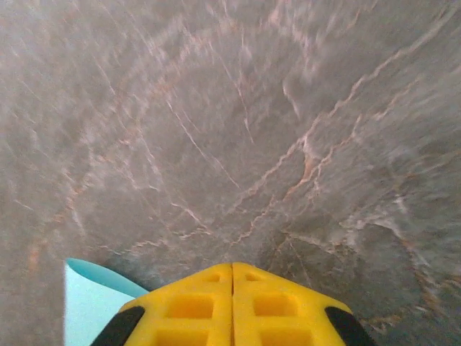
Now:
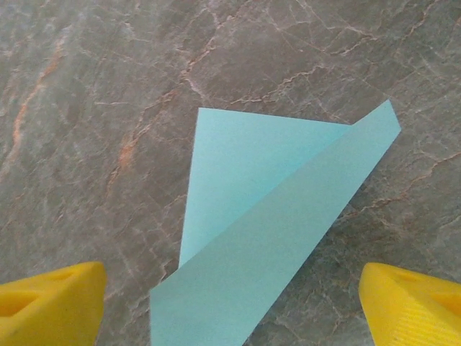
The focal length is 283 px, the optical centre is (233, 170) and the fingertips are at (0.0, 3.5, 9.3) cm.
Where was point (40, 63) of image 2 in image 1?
out of view
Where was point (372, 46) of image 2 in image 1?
[206, 240]
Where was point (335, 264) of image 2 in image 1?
out of view
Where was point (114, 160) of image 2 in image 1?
[26, 260]
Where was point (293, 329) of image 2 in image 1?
out of view
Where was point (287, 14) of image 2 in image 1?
[142, 174]
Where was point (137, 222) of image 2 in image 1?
[40, 323]
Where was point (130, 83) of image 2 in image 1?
[35, 191]
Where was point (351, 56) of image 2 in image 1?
[188, 243]
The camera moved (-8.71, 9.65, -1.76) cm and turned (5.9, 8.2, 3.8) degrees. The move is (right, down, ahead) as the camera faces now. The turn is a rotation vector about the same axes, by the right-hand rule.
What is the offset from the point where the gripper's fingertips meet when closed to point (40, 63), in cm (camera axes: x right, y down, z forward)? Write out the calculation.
Same point in image 1: out of view, so can't triangulate
Estimated depth ≈ 21.1 cm
Right of the camera ≈ -14.6 cm
Down from the camera ≈ -8.1 cm
From the fingertips = (right, down, depth) − fingertips = (-14.6, -8.1, 21.1) − (0.0, 3.5, 9.3) = (-14.6, -11.6, 11.8) cm
Would closing now pinch that exact spot? no
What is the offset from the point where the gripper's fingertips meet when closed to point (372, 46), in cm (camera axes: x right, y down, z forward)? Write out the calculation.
Same point in image 1: (206, 240)
Lens distortion: small
Corrected for the turn = (206, 240) rotated by (-5.9, -8.2, -3.8) degrees = (169, 277)
Disparity in y = 277 − 46 = 231 px
Pixels from centre = 277 − 170 = 107 px
Depth = (focal length × move down − pixels from centre × move ahead) ÷ disparity = (283 × 9.65 − 107 × (-1.76)) ÷ 231 = (2730.95 − (-188.32)) ÷ 231 = 2919.27 ÷ 231 = 12.6 cm
Right of the camera = (x − centre x) × depth ÷ focal length = (372 − 233) × 12.6 ÷ 283 = 6.2 cm
Down from the camera = (y − centre y) × depth ÷ focal length = (46 − 170) × 12.6 ÷ 283 = -5.5 cm
From the fingertips = (right, down, depth) − fingertips = (6.2, -5.5, 12.6) − (0.0, 3.5, 9.3) = (6.2, -9.0, 3.3) cm
Would closing now pinch that exact spot? no
